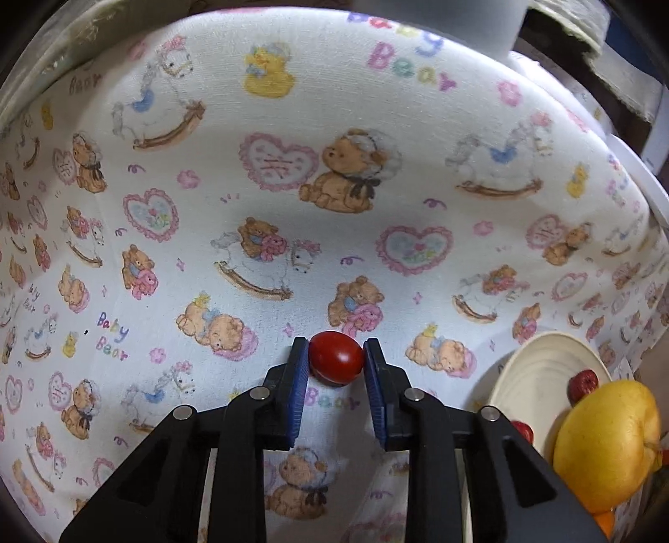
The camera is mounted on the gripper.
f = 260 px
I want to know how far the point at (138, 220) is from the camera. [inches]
The point at (138, 220) sits about 4.1 inches away.
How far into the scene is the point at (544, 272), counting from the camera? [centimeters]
It's roughly 11.8 centimeters from the lens.
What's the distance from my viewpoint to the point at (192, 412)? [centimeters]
The depth is 6.3 centimeters.
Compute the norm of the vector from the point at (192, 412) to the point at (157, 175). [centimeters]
About 9.4 centimeters, straight-line.
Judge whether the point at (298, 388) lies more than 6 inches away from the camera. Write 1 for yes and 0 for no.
0
